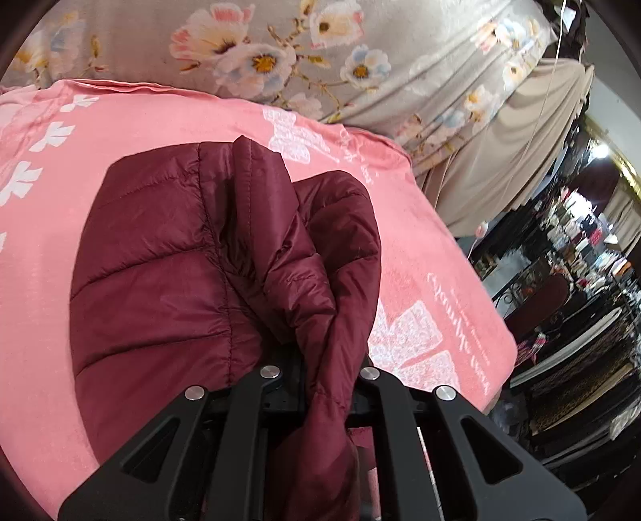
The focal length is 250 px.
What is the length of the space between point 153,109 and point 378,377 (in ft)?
2.06

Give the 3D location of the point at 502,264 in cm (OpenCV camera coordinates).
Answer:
(305.1, 7.4, 330.5)

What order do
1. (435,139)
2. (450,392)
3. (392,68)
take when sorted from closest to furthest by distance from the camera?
(450,392) < (392,68) < (435,139)

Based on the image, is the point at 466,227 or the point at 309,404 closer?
the point at 309,404

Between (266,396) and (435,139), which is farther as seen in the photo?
(435,139)

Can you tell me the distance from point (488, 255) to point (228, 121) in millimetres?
3160

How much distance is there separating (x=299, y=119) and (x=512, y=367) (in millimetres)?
946

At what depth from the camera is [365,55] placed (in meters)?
0.52

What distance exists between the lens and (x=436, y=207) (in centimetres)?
102.0

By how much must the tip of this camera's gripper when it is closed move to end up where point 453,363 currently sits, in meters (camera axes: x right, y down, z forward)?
(0.245, 0.155, 0.245)

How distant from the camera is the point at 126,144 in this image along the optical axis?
1.023 feet

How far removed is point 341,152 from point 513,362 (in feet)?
2.68

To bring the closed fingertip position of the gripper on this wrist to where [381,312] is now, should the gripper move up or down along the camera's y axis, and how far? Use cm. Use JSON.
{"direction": "down", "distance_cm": 4.8}

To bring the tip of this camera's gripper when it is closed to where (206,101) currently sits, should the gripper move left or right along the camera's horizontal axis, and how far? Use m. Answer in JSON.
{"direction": "left", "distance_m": 0.288}

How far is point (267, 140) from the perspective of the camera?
20.67 inches

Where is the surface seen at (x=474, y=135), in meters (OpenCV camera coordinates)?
(0.589, -0.475, 0.714)

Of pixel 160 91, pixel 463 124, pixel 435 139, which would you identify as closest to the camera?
pixel 160 91

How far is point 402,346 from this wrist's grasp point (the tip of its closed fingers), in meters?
0.27

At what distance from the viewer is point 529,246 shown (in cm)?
382.8

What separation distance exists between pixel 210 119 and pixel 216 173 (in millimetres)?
438

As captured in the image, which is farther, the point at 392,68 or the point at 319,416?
the point at 392,68

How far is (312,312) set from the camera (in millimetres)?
97

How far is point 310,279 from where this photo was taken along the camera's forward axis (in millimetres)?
106

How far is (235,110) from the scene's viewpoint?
526mm

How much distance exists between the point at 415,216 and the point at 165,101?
0.75 metres

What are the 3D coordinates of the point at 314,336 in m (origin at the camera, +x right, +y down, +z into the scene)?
(-0.002, 0.028, 0.088)

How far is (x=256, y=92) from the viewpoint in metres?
0.57
